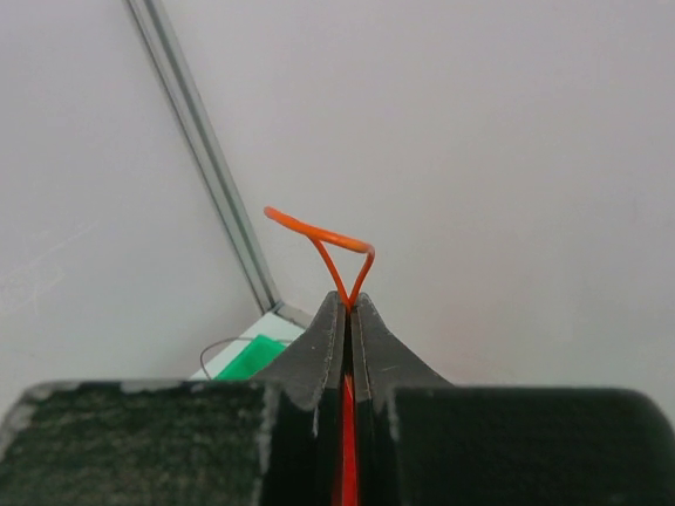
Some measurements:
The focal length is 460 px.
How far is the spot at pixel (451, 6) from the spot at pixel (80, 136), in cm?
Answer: That's roughly 41.7 centimetres.
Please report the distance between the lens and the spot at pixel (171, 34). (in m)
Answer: 0.521 metres or so.
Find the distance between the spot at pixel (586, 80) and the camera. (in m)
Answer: Roughly 0.257 metres from the viewpoint.
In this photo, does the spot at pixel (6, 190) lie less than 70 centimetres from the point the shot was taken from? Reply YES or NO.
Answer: YES.
